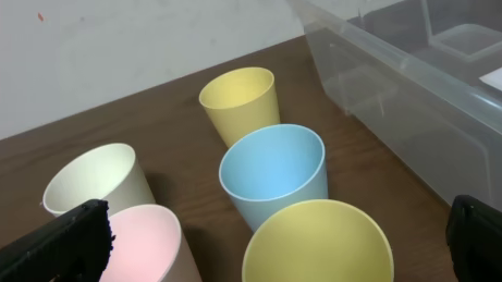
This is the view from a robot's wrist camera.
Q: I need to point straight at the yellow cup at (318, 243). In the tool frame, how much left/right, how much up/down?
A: 3.0 centimeters to the right; 11.2 centimeters down
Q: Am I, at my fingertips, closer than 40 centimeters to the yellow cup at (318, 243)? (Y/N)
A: Y
